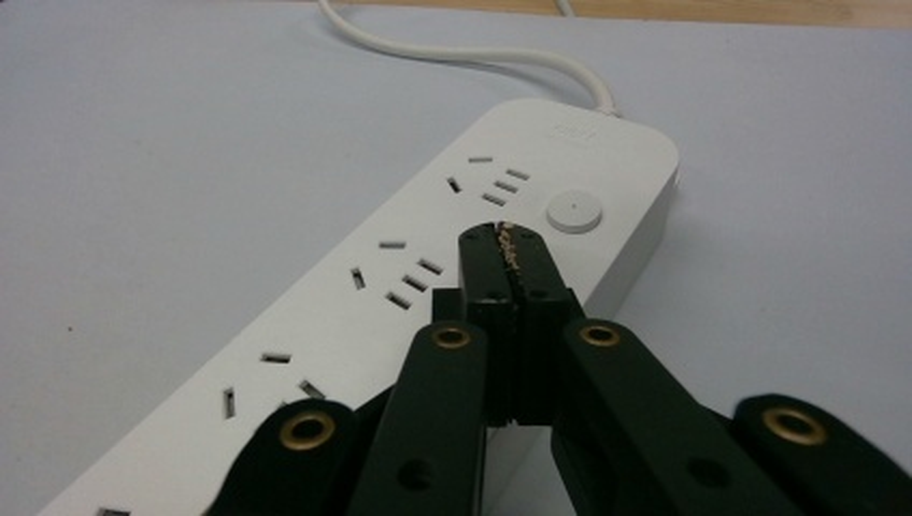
Planning a pinch grasp on the round white button: how wide is it? Answer: 1.4 centimeters
